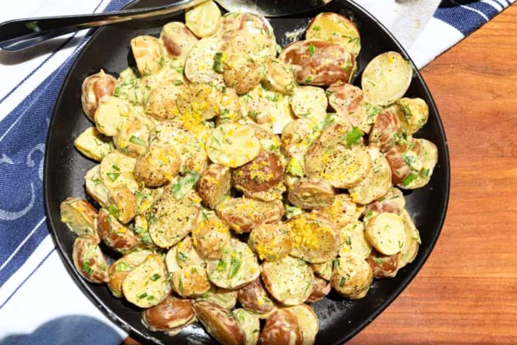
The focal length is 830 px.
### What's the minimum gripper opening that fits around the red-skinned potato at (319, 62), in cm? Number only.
3.1

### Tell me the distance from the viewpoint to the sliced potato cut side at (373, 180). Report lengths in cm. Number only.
57.7

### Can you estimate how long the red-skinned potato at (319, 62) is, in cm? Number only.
5.3

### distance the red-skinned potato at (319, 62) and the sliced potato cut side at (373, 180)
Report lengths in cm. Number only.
9.0

